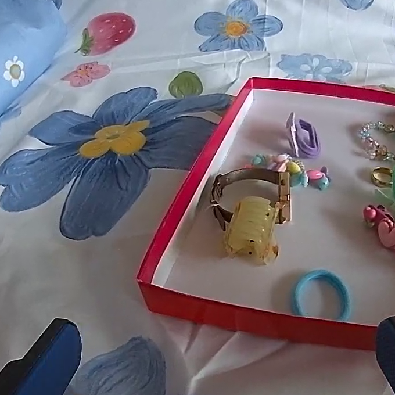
The distance between the lens and the gold watch at pixel (252, 183) is 278 mm.
Of the purple clip at pixel (304, 137) and the shallow red tray at pixel (159, 247), the one sitting further away is the purple clip.
The camera depth at pixel (251, 11) is 557 mm.
Seen from the camera, of pixel (227, 23) and pixel (263, 91) the further one is pixel (227, 23).
Looking at pixel (316, 95) and pixel (77, 385), the one further back is pixel (316, 95).
From where the picture was taken, pixel (311, 47) is about 533 mm away.
The Euclidean distance from the shallow red tray at pixel (159, 247) to the purple clip at pixel (304, 137) measures 181 mm.
